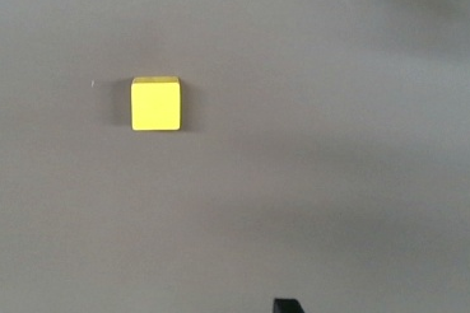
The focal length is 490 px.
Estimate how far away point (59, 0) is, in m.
0.531
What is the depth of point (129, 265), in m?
0.608
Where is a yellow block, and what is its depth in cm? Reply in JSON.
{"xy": [154, 94], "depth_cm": 50.4}
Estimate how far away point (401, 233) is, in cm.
59.1
